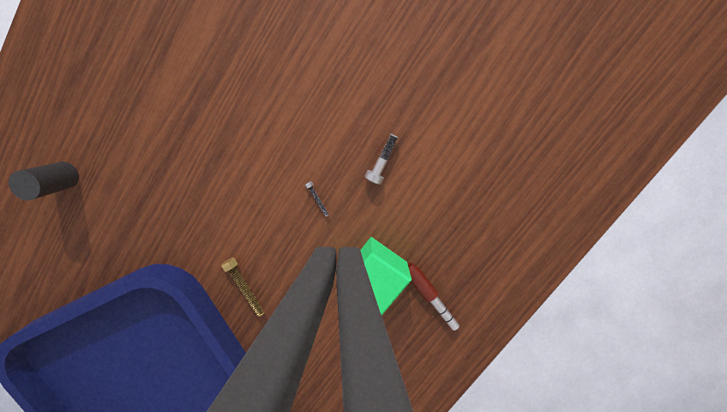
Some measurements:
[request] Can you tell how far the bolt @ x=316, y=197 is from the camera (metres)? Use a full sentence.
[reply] The bolt @ x=316, y=197 sits 0.250 metres from the camera.
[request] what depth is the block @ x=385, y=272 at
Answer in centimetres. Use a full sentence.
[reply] The block @ x=385, y=272 appears at a camera distance of 23.5 centimetres.
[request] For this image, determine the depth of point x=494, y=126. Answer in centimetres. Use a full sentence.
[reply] Point x=494, y=126 has a depth from the camera of 24.1 centimetres.
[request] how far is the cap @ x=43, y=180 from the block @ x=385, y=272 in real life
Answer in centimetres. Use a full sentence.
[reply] The distance separating the block @ x=385, y=272 and the cap @ x=43, y=180 is roughly 20.1 centimetres.
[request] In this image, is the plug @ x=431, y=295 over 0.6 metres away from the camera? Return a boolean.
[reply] false
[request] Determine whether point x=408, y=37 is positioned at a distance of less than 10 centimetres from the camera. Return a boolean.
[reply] false
